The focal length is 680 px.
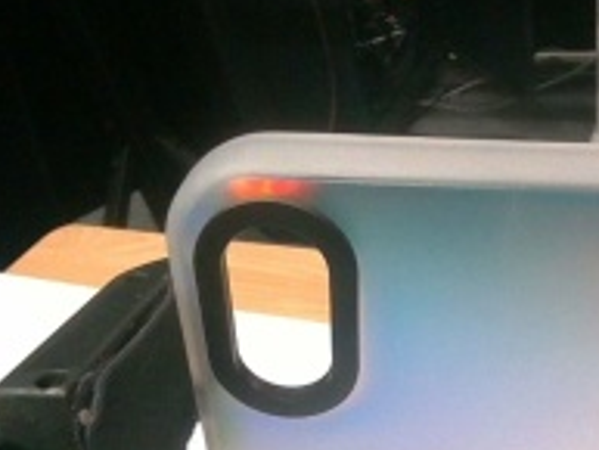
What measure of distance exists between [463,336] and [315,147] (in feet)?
0.089

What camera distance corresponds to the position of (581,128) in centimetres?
173.8

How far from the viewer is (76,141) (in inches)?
61.04

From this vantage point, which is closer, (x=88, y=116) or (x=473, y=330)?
(x=473, y=330)

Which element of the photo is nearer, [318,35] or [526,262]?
[526,262]

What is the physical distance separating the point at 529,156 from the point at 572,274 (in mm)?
14

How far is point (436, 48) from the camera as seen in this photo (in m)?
2.098

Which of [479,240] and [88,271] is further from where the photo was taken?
[88,271]

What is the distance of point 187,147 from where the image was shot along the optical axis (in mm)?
1666

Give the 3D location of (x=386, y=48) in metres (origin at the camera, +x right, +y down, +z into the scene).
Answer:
(0.234, -0.467, 1.793)

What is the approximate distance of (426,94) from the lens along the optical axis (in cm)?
206.4

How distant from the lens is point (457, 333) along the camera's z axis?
2.97 inches

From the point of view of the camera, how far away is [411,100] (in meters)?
1.978

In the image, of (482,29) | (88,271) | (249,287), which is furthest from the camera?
(482,29)

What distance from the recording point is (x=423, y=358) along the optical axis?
78 millimetres

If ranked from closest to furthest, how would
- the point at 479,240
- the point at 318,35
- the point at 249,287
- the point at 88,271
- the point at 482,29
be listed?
the point at 479,240, the point at 249,287, the point at 88,271, the point at 318,35, the point at 482,29

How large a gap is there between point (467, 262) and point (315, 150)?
0.066 ft

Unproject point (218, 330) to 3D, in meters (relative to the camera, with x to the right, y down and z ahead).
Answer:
(-0.009, 0.012, 0.081)

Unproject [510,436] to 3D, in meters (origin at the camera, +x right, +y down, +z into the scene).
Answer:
(0.027, 0.027, 0.081)

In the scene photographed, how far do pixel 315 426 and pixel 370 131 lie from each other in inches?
66.57

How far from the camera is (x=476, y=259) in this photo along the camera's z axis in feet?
0.232

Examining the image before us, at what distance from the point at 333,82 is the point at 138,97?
17.22 inches

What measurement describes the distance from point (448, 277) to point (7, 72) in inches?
58.31
